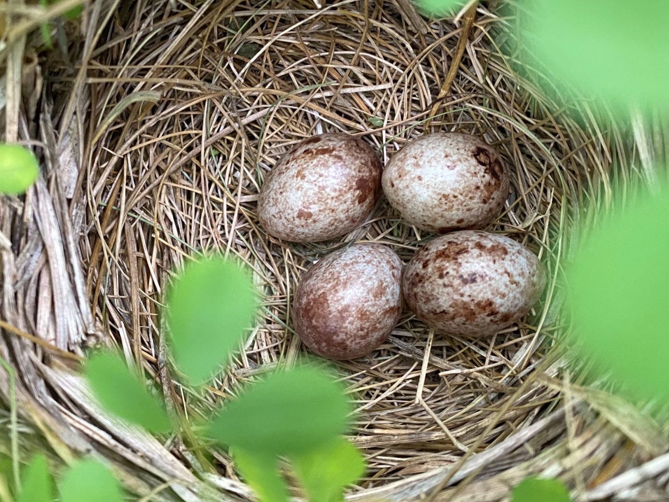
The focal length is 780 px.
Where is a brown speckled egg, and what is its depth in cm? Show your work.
Position in the image: (472, 283)
Edge pixels: (403, 288), (543, 278)
Size in the image = √((543 − 403)² + (288 − 278)²) = 140 px
Real size ≈ 2.4 cm
Depth = focal length × real size ÷ size in the image = 780 × 2.4 ÷ 140 = 13.4 cm
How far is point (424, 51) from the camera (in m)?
0.14
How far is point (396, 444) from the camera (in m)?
0.13
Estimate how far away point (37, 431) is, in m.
0.10
